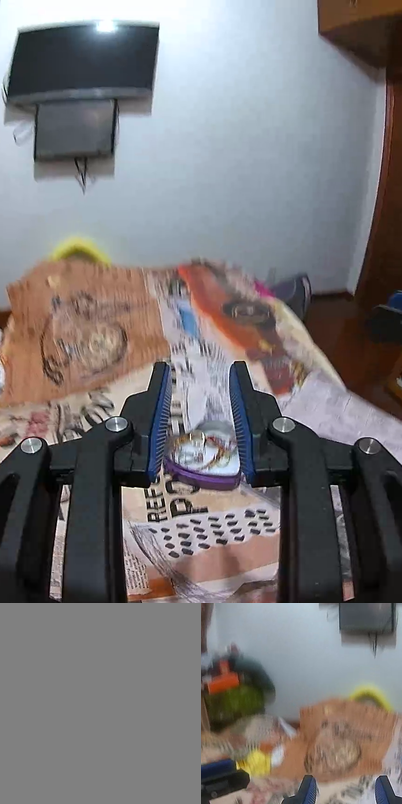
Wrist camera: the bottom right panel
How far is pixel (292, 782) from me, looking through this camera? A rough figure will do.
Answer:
62 cm.
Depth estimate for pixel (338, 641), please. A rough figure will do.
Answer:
149 cm.
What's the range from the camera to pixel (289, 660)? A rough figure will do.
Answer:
176 cm.
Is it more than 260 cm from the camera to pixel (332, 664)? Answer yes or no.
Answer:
No.
